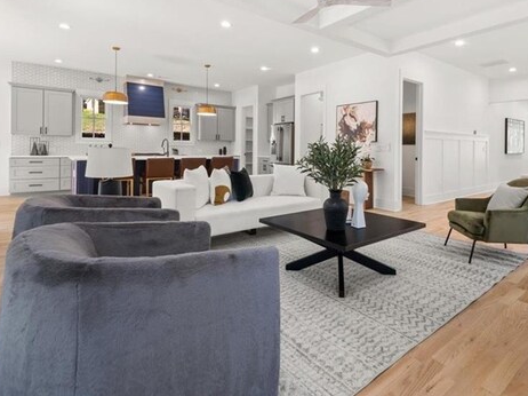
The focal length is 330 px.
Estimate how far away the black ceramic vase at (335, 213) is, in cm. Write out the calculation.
Endpoints: (335, 189), (335, 232)
Physical size ≈ 35.0 cm
Apparent size = 232 − 189 = 43 px
Depth = focal length × physical size / apparent size = 330 × 35.0 / 43 = 268.6 cm
